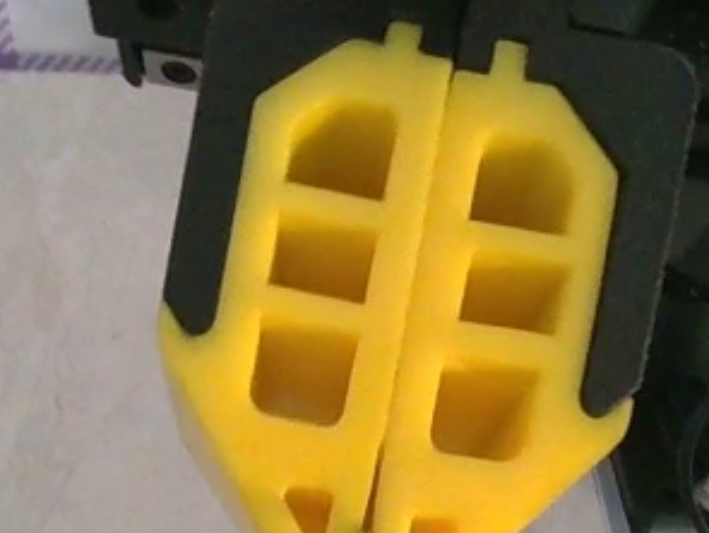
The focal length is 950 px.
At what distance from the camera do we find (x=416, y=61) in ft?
0.325

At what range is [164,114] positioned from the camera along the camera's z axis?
62.8 cm

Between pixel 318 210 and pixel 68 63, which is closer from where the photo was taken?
pixel 318 210

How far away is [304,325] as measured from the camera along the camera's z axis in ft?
0.311

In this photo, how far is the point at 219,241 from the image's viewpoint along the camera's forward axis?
9.6 cm

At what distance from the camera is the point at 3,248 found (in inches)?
20.30

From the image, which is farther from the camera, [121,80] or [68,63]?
[68,63]

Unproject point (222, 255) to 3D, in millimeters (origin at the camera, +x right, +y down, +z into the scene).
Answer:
(-13, -1, 96)

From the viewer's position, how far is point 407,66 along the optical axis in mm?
99

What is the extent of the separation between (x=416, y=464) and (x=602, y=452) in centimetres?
1.9

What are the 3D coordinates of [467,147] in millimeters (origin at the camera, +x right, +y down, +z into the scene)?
(12, -12, 98)

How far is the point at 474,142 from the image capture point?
0.098 metres

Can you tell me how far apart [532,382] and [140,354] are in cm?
38.6

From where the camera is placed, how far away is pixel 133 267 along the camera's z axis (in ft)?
1.669

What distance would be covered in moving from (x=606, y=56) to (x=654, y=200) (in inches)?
0.62

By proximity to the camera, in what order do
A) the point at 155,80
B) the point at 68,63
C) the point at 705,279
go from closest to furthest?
the point at 155,80
the point at 705,279
the point at 68,63

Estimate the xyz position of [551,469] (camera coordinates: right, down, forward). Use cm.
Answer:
(2.0, 2.1, 9.5)

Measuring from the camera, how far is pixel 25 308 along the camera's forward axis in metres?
0.481

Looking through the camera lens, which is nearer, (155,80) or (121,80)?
(155,80)

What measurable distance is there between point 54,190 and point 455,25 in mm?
494

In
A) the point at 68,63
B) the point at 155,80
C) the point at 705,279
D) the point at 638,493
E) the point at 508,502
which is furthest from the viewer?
the point at 68,63
